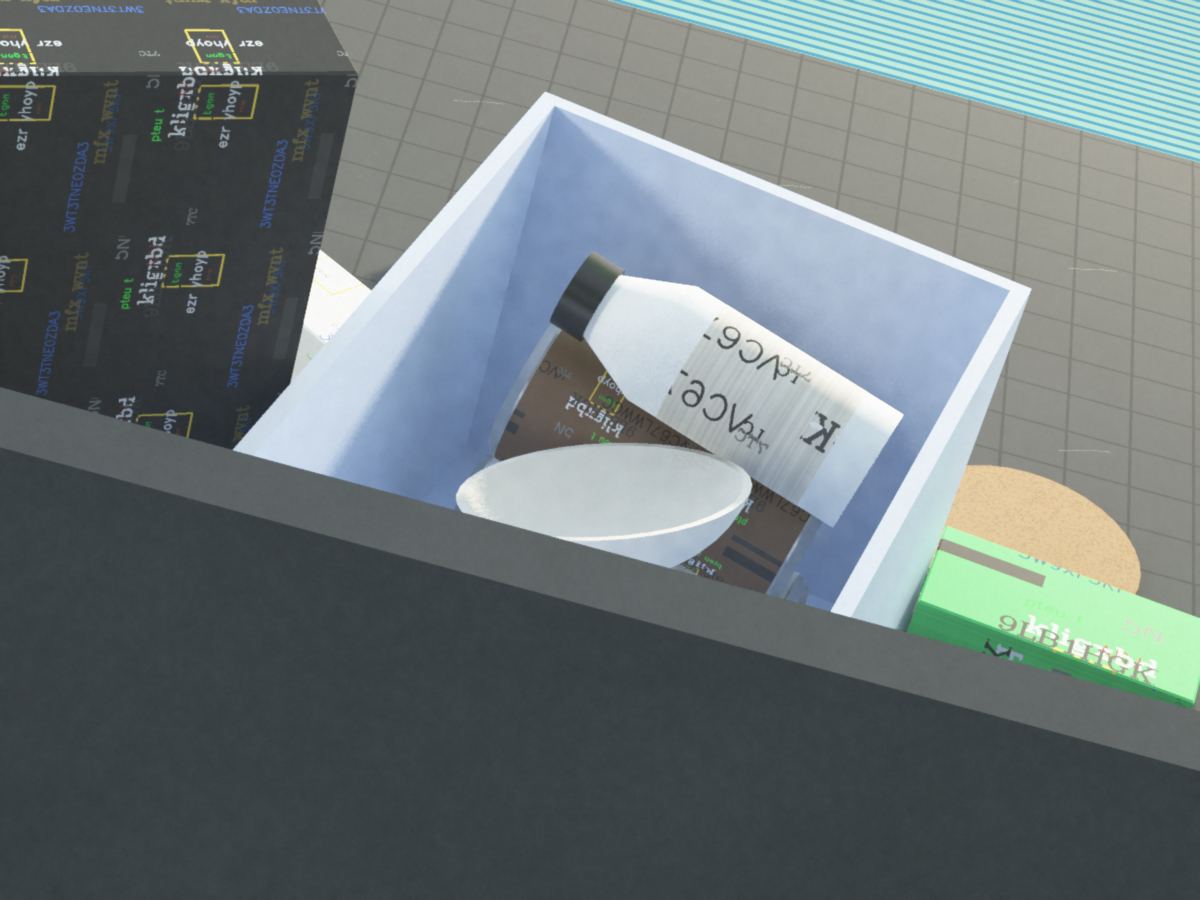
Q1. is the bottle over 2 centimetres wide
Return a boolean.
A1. True

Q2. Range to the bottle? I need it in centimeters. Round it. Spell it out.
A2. One hundred twenty-four centimetres.

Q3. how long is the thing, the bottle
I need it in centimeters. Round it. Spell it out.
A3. Twelve centimetres.

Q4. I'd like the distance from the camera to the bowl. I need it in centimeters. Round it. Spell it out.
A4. One hundred twenty-seven centimetres.

